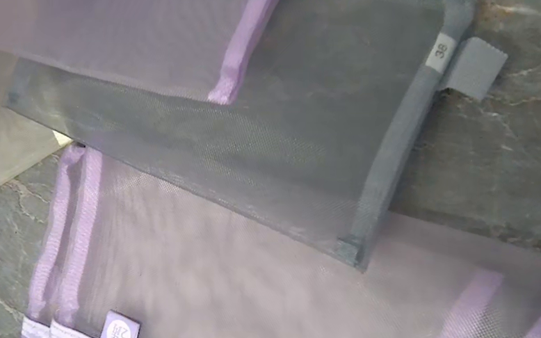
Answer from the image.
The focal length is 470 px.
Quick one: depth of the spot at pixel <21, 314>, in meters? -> 0.271 m
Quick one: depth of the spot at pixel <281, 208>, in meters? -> 0.220 m
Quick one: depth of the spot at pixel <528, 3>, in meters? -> 0.204 m
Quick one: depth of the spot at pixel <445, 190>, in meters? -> 0.202 m
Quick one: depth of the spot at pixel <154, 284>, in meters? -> 0.234 m
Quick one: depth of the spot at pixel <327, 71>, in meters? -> 0.222 m
